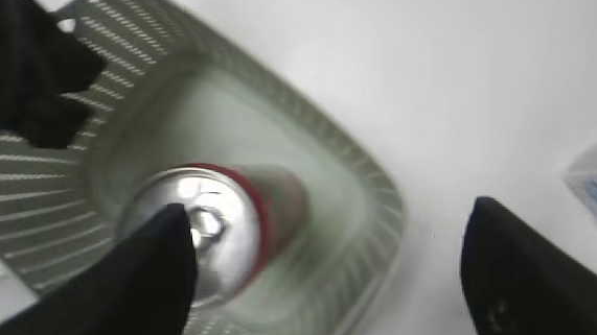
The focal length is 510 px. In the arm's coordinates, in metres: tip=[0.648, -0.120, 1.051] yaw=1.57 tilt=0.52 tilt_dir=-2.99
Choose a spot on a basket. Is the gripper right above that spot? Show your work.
Basket: pixel (345, 207)
Where the gripper would land: (356, 200)
Offset right in the image ~ -0.008 m
Offset up in the image ~ -0.005 m
Image right, in the arm's axes = (cos(yaw), sin(yaw)) = (cos(1.57), sin(1.57)) = (0.001, 1.000)
Image up, in the arm's axes = (-sin(yaw), cos(yaw)) = (-1.000, 0.001)
Move = offset right * image right + offset up * image up = -0.008 * (0.001, 1.000) + (-0.005) * (-1.000, 0.001) = (0.005, -0.008) m
Goal = tip + move = (0.648, -0.120) + (0.005, -0.008) = (0.653, -0.128) m
Length of the move = sqrt(0.005**2 + (-0.008)**2) = 0.009 m
Lined up (within 0.02 m)? 0.009 < 0.02, so yes
